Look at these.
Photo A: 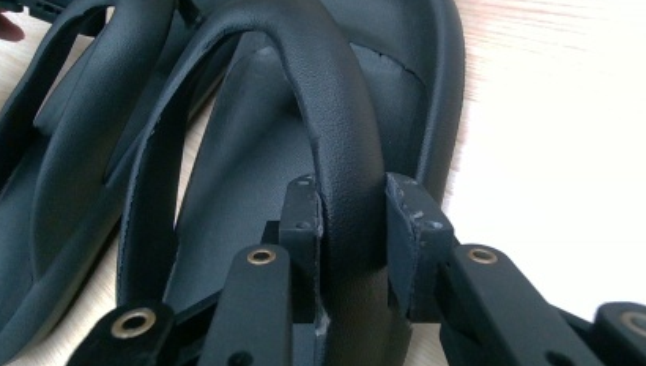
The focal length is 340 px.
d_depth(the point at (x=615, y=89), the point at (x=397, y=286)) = 4.1 cm.
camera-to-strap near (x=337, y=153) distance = 8.8 cm.
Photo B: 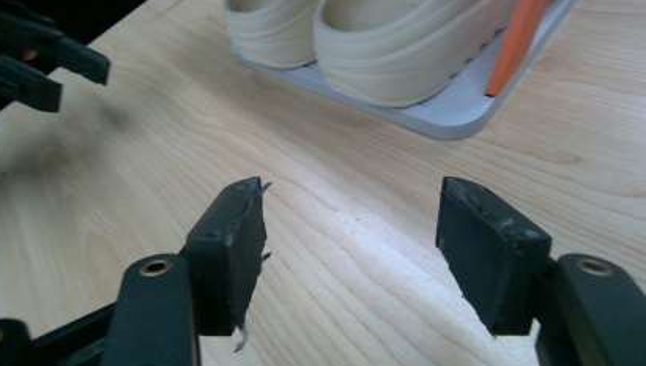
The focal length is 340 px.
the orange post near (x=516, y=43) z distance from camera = 17.8 cm.
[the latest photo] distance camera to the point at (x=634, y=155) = 16.6 cm.
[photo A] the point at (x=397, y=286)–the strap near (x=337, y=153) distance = 3.6 cm.
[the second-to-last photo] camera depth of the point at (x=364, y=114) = 9.2 cm.
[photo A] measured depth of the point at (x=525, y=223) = 12.1 cm.
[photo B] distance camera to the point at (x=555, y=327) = 6.3 cm.
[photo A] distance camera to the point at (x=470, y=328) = 6.1 cm.
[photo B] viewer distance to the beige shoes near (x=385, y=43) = 17.9 cm.
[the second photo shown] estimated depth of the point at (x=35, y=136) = 36.9 cm.
